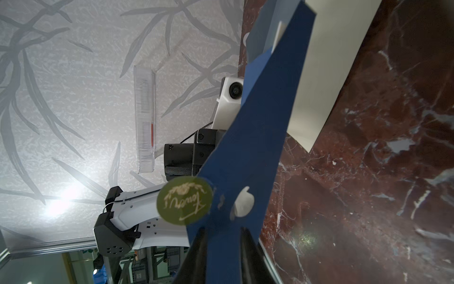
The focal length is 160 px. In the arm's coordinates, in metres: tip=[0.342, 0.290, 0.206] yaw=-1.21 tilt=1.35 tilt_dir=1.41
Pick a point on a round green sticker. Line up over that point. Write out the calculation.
Round green sticker: at (185, 196)
Spot straight below the gripper: (437, 208)
Gap right in the image ≈ 0.009 m (as if seen from straight overhead; perspective puts the point's pixel left of the landing spot)
Gap up in the image ≈ 0.024 m
Image right, in the arm's axes = (cos(yaw), sin(yaw)) = (cos(-1.21), sin(-1.21)) = (0.353, -0.936)
Image up, in the arm's axes = (-sin(yaw), cos(yaw)) = (0.936, 0.353)
Move = gap right × image right + gap up × image up = 0.009 × (0.353, -0.936) + 0.024 × (0.936, 0.353) = (0.026, 0.000) m
Goal = tip + move = (0.342, 0.290) + (0.026, 0.000) = (0.368, 0.290) m
Distance to move = √(0.026² + 0.000²) = 0.026 m
Lined up already (within 0.02 m)? 0.026 ≥ 0.02, so no
